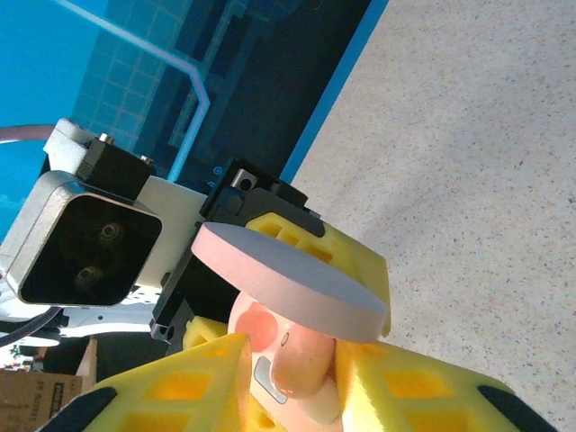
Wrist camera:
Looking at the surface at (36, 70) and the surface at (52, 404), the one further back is the surface at (52, 404).
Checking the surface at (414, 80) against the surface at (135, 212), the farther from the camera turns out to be the surface at (414, 80).
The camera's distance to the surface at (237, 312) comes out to 129mm.
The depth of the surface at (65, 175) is 122mm.
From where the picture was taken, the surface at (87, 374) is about 1833mm away.
